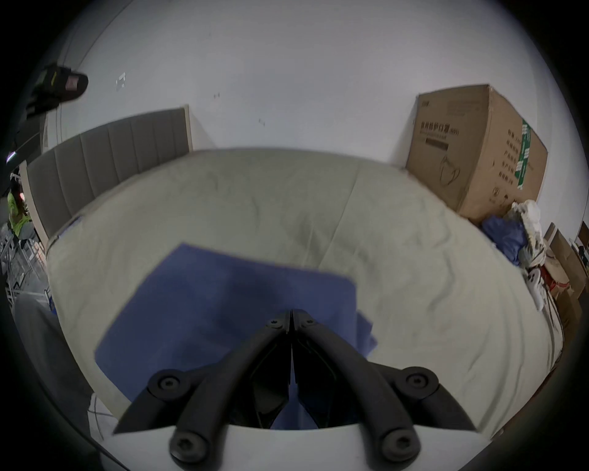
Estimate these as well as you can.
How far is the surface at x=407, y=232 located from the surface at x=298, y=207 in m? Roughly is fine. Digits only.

0.23

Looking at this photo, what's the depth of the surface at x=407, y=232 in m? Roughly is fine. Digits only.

0.30

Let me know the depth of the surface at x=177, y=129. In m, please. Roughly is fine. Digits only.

0.88

